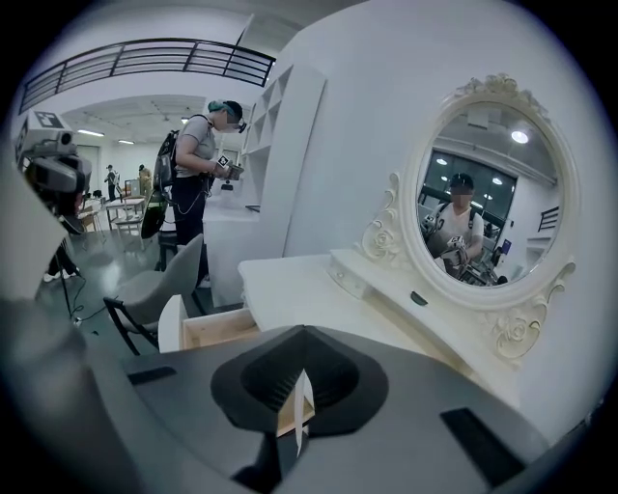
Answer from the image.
Q: When you look at this photo, can you tell me which of the two, pixel [197, 252] or pixel [400, 331], is positioned farther away from the camera that took it? Answer in a sentence.
A: Looking at pixel [197, 252] and pixel [400, 331], the one further back is pixel [197, 252].
Q: Which is at a greater distance from the camera, pixel [236, 305] or pixel [362, 279]? Answer in a sentence.
A: Measured from the camera, the farther of pixel [236, 305] and pixel [362, 279] is pixel [236, 305].
Q: How far is pixel [362, 279] from pixel [305, 205]? Answer in a sentence.
A: Taking depth into account, pixel [362, 279] and pixel [305, 205] are 0.680 m apart.
Q: Taking pixel [317, 303] as the closer one, how much farther is pixel [297, 279]? Answer in a sentence.
A: Along the depth axis, pixel [297, 279] lies beyond pixel [317, 303] by 0.082 m.
